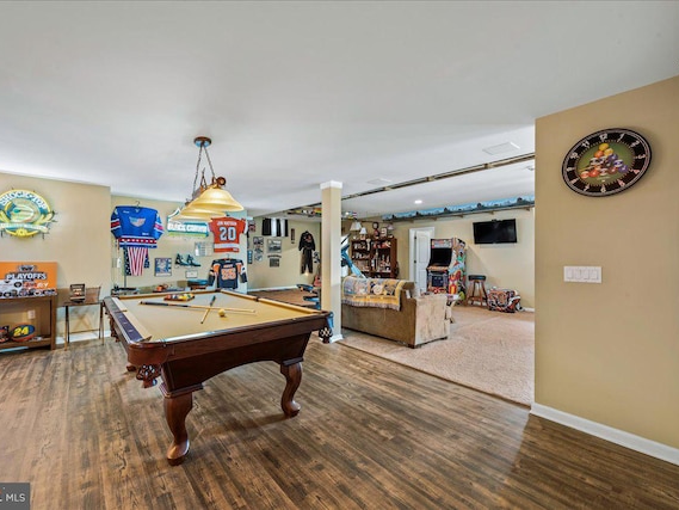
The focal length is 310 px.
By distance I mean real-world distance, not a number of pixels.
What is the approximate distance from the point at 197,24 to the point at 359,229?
8.40 m

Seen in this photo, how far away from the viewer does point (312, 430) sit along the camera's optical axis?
7.95 feet

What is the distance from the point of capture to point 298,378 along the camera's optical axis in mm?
2658

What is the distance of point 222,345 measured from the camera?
6.68 ft

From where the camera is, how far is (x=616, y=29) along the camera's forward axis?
168 cm

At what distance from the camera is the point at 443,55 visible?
1864 millimetres

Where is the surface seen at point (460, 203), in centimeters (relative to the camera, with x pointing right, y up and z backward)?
(293, 126, -778)

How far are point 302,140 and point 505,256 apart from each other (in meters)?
6.64

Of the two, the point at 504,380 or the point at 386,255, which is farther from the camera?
the point at 386,255

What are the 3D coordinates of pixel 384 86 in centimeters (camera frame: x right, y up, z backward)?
(31, 118, -221)

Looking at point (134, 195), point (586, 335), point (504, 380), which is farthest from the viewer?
point (134, 195)

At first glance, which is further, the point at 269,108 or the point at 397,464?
the point at 269,108

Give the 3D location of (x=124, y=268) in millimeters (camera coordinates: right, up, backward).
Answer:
(-4295, -261, -6111)

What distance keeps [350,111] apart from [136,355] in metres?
2.31

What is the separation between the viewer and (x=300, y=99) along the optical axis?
2.38 meters

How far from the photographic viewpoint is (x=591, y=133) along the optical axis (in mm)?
2451

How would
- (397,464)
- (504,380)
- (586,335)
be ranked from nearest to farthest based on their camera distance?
(397,464), (586,335), (504,380)

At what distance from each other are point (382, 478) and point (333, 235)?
11.5ft

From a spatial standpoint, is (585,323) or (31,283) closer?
(585,323)

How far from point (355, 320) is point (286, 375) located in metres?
2.89

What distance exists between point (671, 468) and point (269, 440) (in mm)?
2635

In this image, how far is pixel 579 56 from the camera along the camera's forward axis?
6.23 feet

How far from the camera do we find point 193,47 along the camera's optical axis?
5.70 ft
